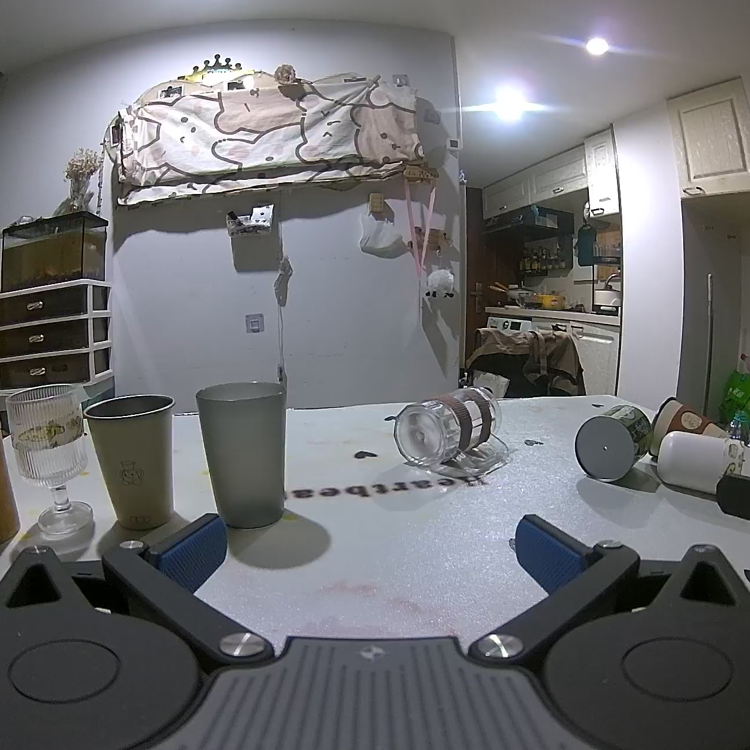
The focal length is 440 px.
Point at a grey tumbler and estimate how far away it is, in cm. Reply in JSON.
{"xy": [240, 415], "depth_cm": 32.1}
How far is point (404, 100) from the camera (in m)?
1.117
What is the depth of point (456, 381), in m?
1.429
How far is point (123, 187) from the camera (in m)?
1.027
